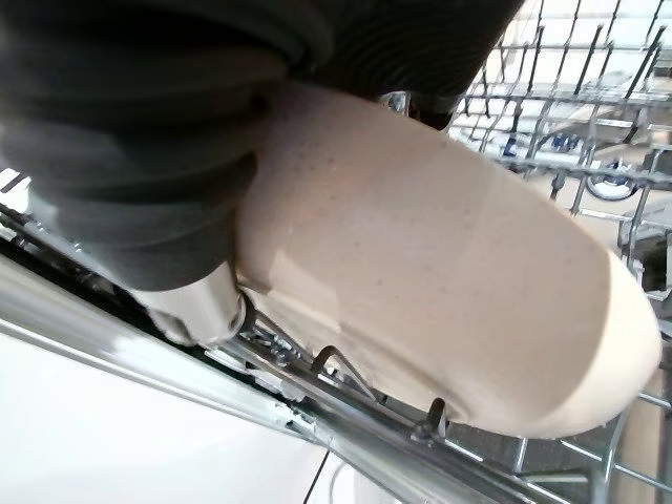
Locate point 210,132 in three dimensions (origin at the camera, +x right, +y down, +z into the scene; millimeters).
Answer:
(-18, -22, 54)

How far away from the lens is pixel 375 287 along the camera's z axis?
74 millimetres

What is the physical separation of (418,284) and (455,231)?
0.013 meters

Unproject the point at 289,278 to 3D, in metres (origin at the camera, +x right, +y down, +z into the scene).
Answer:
(-0.007, 0.003, 0.079)

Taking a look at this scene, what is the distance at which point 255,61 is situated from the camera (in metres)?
0.049

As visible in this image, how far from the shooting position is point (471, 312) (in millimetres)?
72

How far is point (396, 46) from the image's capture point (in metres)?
0.068

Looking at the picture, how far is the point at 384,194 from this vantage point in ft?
0.227

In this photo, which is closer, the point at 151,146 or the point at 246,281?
the point at 151,146

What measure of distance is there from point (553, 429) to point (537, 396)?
0.015 metres

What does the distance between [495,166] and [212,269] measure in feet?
0.212

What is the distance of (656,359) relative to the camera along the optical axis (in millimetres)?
84

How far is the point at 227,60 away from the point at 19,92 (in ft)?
0.089

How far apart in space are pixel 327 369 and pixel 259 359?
1.23 inches

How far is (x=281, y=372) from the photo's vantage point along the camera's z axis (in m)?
0.134

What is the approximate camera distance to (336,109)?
0.066 metres

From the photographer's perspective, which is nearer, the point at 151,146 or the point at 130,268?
the point at 151,146

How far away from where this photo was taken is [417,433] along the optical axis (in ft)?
0.304

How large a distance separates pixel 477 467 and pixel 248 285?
0.363 ft

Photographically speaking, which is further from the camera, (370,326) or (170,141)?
(370,326)

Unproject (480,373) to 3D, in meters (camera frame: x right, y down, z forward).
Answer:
(0.037, 0.024, 0.076)
